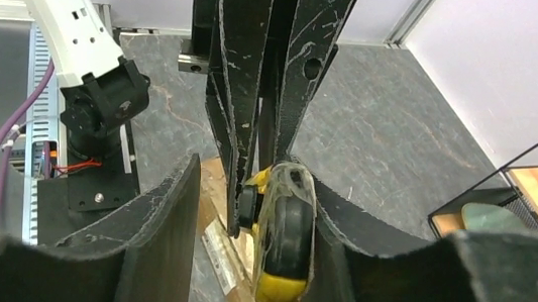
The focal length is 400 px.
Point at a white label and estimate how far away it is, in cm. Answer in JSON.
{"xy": [211, 238], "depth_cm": 47.2}
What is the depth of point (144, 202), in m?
0.10
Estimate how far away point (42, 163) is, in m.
0.50
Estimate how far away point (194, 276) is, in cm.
47.3
